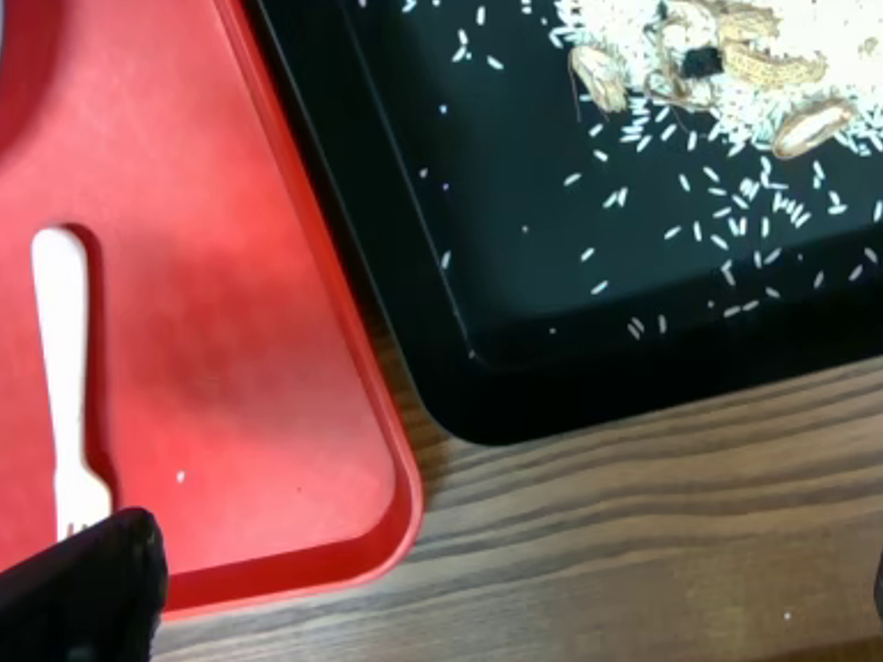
The distance from the camera to the red tray at pixel (129, 148) is 27.5 cm.
In this image, the white fork at pixel (58, 256) sits on the gripper's left.
The lateral move that lines the hand up with the red tray at pixel (129, 148) is 14.6 cm to the left.
